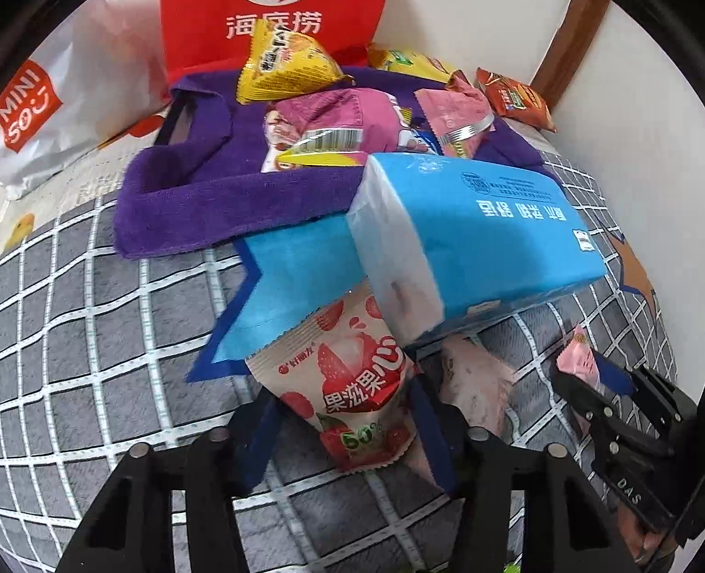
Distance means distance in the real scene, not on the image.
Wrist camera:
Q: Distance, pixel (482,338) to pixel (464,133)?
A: 16.3 cm
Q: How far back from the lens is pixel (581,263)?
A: 12.5 cm
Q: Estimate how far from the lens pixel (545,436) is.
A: 12.6 cm
